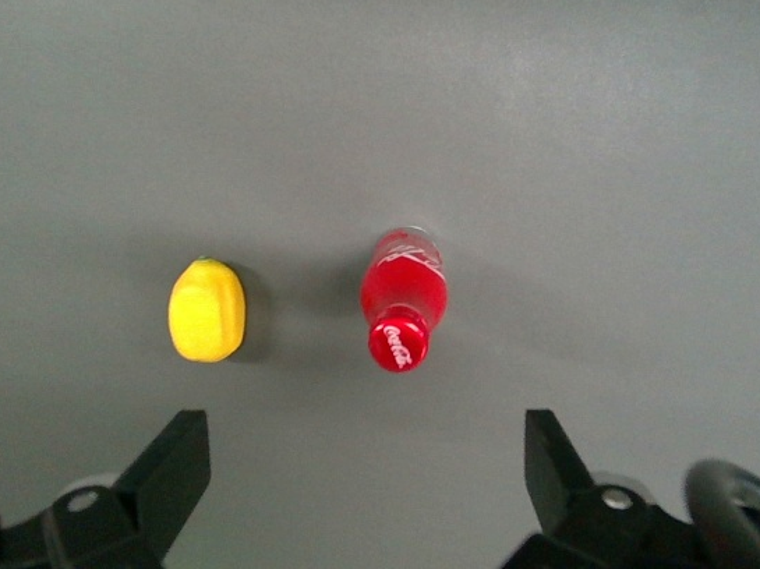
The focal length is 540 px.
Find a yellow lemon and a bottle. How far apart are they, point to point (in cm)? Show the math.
Yellow lemon: at (207, 310), depth ≈ 38.4 cm
Bottle: at (405, 283), depth ≈ 27.1 cm
Gap in the image plane ≈ 14.3 cm
Depth gap = 38.4 - 27.1 = 11.3 cm
Distance = sqrt(gap in the image plane^2 + depth gap^2) = sqrt(14.3^2 + 11.3^2) = 18.2 cm
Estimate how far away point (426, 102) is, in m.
0.39
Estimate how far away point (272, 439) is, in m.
0.44
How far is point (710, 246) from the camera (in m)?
0.41
